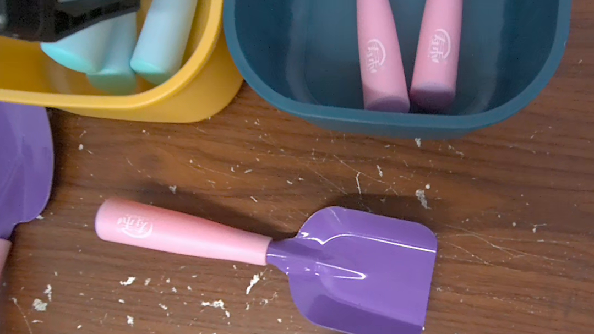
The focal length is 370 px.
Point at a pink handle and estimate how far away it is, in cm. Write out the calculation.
Location: (131, 223)
Opposite edges: (96, 216), (265, 252)
Size in the image = sqrt((265 - 96)**2 + (252 - 216)**2) = 173 px
Actual size ~ 10.3 cm
Depth = focal length * actual size / size in the image = 370 * 10.3 / 173 = 22.0 cm
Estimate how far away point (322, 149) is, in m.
0.251
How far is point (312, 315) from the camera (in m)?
0.231
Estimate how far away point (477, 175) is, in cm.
24.2
